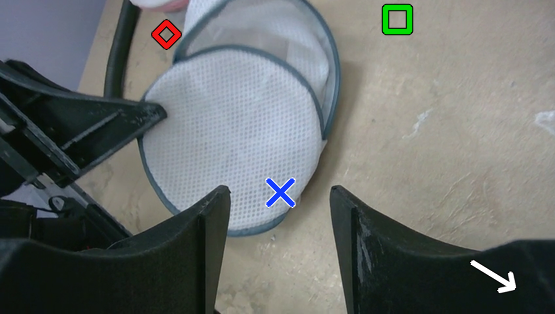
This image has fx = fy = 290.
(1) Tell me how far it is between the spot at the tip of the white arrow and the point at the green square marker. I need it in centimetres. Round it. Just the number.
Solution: 25
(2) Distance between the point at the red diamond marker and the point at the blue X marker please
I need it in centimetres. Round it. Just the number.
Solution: 34
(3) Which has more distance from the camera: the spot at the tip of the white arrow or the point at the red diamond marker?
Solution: point at the red diamond marker
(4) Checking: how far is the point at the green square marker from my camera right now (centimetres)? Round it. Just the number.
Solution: 24
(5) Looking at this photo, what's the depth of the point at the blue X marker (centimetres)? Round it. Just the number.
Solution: 24
